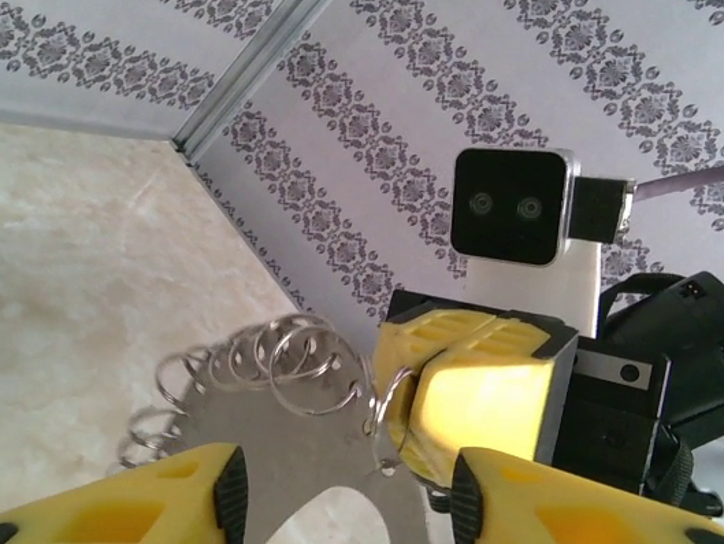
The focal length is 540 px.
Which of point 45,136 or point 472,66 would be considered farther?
point 472,66

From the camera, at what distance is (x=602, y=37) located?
63.4 cm

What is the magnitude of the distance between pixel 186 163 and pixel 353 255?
0.27m

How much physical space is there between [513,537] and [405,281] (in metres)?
0.69

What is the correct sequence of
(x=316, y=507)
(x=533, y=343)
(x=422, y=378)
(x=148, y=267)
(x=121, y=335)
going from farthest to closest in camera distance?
1. (x=148, y=267)
2. (x=316, y=507)
3. (x=121, y=335)
4. (x=533, y=343)
5. (x=422, y=378)

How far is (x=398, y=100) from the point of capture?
729 mm

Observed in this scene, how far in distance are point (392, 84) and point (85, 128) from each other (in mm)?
403

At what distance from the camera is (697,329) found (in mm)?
232

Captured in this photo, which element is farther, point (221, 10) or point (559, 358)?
point (221, 10)

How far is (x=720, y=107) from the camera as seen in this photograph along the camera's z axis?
1.981 ft

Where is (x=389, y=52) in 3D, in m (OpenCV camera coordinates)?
(0.037, -0.294, 0.725)

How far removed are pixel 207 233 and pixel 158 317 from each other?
18.9cm

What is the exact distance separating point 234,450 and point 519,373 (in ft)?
0.25

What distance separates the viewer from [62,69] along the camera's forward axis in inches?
22.68

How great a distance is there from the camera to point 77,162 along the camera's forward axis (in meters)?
0.57

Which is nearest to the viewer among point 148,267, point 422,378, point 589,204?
point 422,378

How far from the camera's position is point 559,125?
663 millimetres

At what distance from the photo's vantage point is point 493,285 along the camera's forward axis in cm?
21.3

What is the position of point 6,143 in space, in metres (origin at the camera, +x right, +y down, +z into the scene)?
(-0.349, -0.126, 0.513)

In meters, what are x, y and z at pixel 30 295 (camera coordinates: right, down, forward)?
(-0.266, 0.019, 0.421)

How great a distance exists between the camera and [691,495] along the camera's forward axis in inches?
10.79

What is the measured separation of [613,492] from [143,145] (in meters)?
0.73

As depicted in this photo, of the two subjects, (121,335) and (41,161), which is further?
(41,161)
